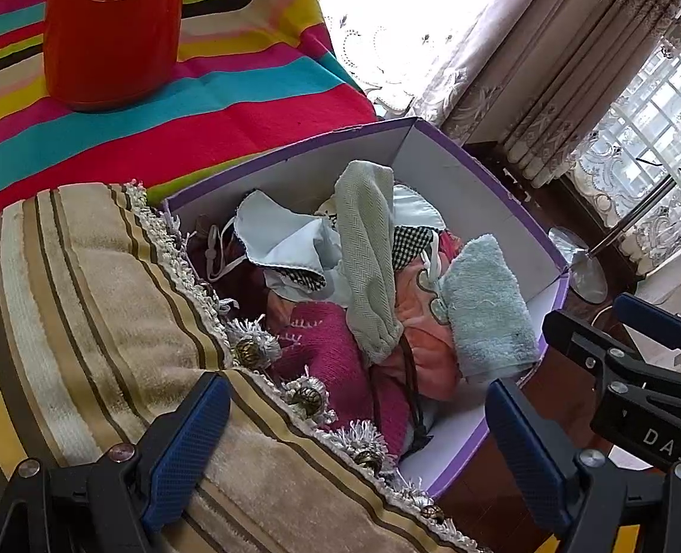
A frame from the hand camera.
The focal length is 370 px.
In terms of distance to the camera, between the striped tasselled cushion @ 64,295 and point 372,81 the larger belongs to point 372,81.
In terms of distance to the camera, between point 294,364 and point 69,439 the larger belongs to point 294,364.
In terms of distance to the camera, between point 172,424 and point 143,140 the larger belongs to point 143,140.
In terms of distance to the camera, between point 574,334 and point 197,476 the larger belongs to point 574,334.
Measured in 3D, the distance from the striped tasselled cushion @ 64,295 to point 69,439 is 5.5 centimeters.
